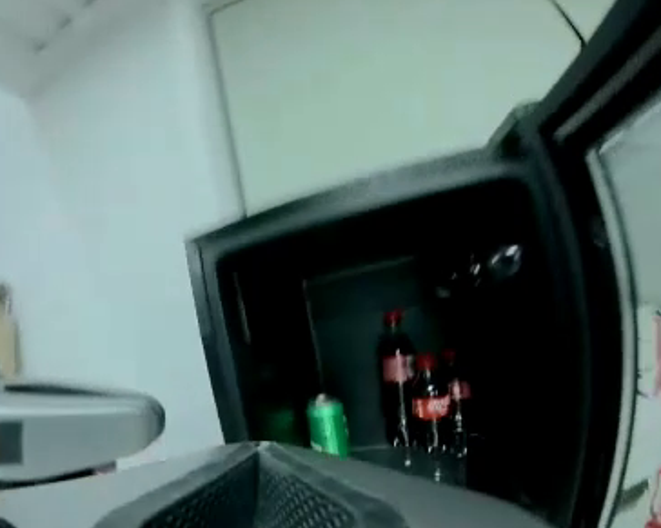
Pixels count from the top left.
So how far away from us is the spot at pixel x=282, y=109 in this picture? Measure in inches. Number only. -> 40.9
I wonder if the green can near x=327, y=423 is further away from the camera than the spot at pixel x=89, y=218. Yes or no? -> no
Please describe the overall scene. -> A dark compartment that looks like a small fridge stands open, with a few drinks inside near the bottom. Pale walls and panels surround it, and part of a grey gripper reaches in from the bottom of the picture. The view is tilted and a little blurry.
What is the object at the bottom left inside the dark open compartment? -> A green can.
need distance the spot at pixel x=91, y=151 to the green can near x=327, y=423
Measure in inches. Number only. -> 56.9
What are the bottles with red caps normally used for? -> They are used to hold drinks, such as cola.
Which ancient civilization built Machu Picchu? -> Machu Picchu was built by the Inca civilization.
